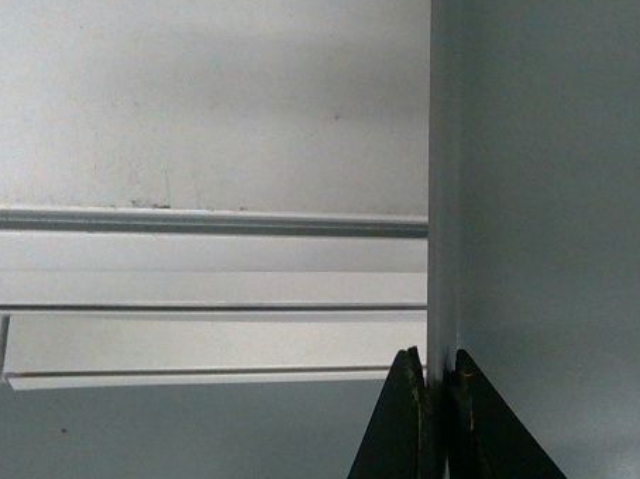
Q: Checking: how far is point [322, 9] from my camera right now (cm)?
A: 25.0 cm
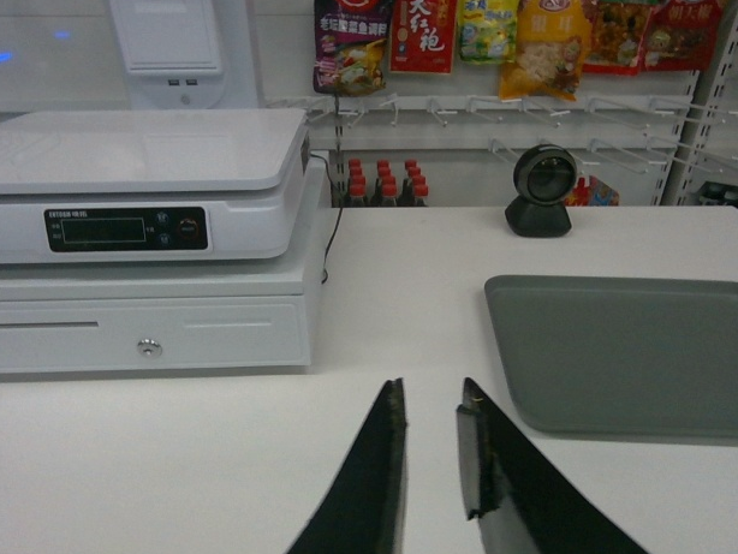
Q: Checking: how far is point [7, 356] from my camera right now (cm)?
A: 44.4 cm
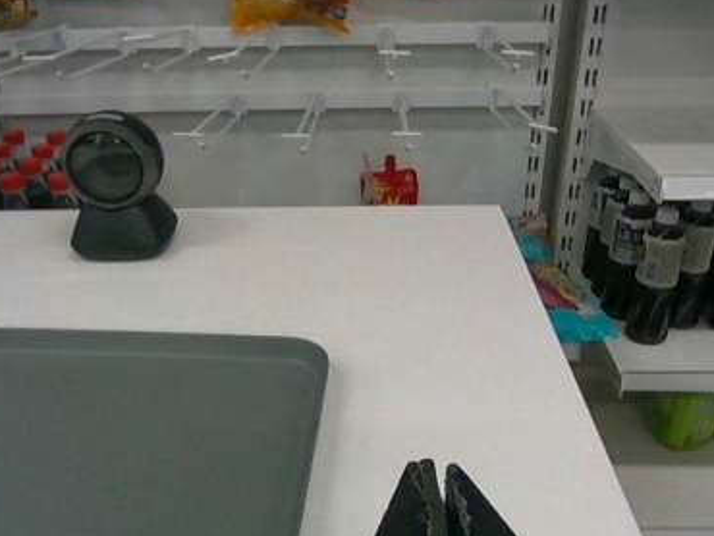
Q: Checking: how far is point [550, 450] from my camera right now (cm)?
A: 49.4 cm
